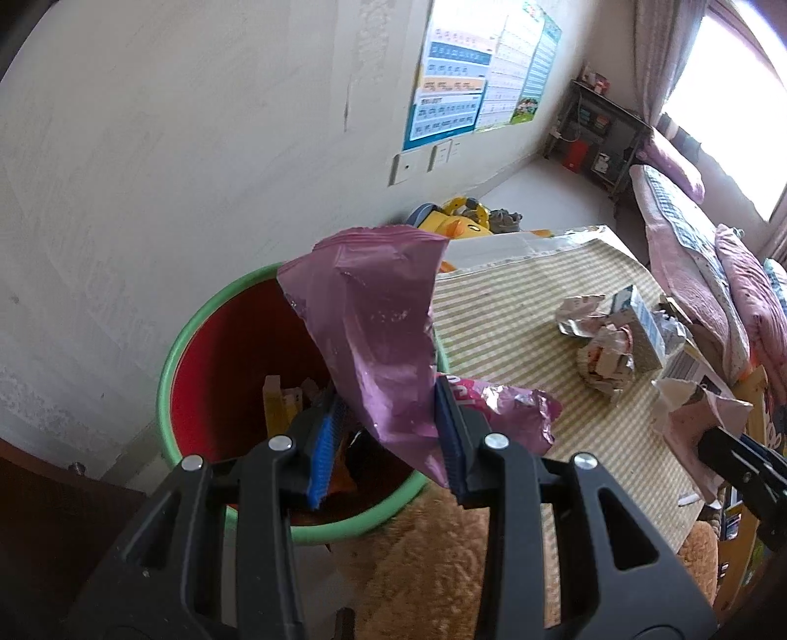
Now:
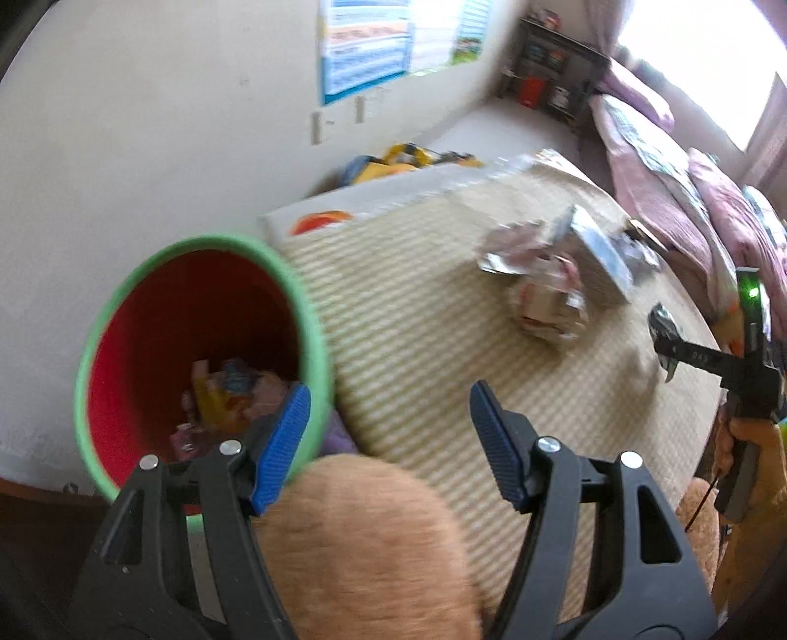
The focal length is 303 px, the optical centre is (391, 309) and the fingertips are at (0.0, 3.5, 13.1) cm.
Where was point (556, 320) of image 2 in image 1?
[615, 376]
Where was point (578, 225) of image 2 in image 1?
[633, 302]
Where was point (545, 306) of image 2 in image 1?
[609, 365]
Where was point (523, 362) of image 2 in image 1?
[584, 408]
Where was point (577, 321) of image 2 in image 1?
[628, 379]
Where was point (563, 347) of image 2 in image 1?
[613, 399]
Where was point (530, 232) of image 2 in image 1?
[594, 303]
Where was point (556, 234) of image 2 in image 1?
[612, 306]
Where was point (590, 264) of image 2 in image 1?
[638, 334]
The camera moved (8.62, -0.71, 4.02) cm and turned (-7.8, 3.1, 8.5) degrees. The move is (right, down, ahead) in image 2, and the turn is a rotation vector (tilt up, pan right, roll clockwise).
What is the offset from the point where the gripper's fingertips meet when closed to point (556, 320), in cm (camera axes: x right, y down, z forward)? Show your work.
Same point in image 1: (615, 376)
Lens distortion: too large to triangulate
Depth ≈ 21.2 cm
Right of the camera ≈ 12.9 cm
Down from the camera ≈ 0.9 cm
Offset = (right, down, depth) - fingertips = (12.9, 0.9, 21.2) - (0.0, 3.5, 13.1) = (12.9, -2.6, 8.1) cm
If I closed now, would that point be between the fingertips? no
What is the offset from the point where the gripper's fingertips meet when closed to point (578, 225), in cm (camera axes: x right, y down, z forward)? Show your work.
Same point in image 1: (633, 302)
Lens distortion: too large to triangulate
Depth ≈ 24.4 cm
Right of the camera ≈ 18.1 cm
Down from the camera ≈ -8.1 cm
Offset = (right, down, depth) - fingertips = (18.1, -8.1, 24.4) - (0.0, 3.5, 13.1) = (18.1, -11.6, 11.3) cm
If I closed now, would that point be between the fingertips? no
